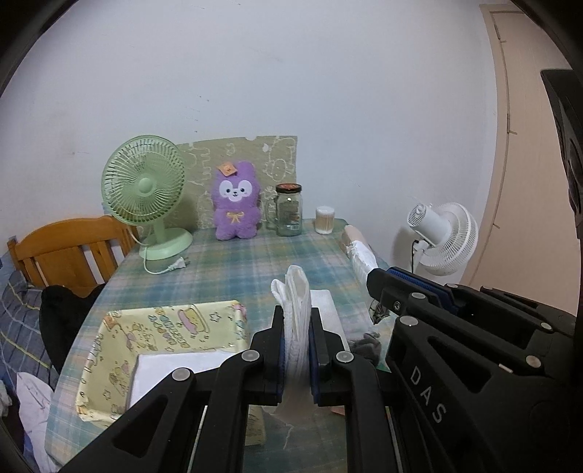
Looking through the camera, the plaid table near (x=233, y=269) is about 19.3 inches away.
Edge to edge, the purple plush toy spans 5.4 inches.
Of the yellow patterned fabric box and the cotton-swab tub, the one farther from the camera is the cotton-swab tub.
In terms of distance to the camera, between the green desk fan and the white cloth the larger belongs to the green desk fan.
